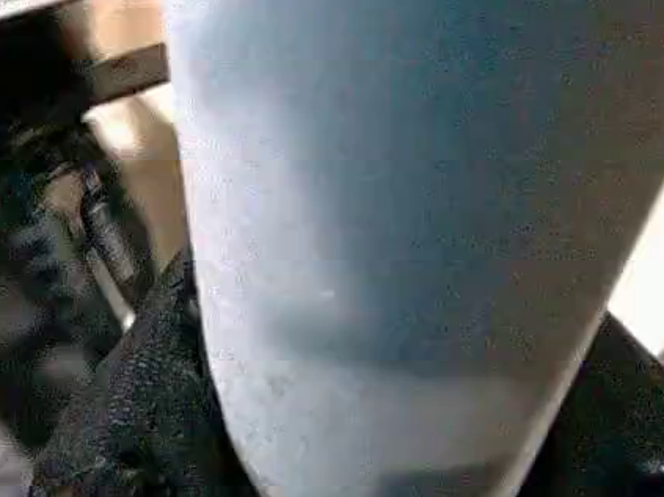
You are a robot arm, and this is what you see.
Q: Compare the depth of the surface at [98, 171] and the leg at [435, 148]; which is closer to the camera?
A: leg at [435, 148]
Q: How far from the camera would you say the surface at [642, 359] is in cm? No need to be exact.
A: 8
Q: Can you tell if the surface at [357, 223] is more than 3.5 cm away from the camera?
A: yes
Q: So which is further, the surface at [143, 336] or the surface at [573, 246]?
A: surface at [143, 336]
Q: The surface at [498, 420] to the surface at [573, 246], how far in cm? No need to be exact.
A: 2
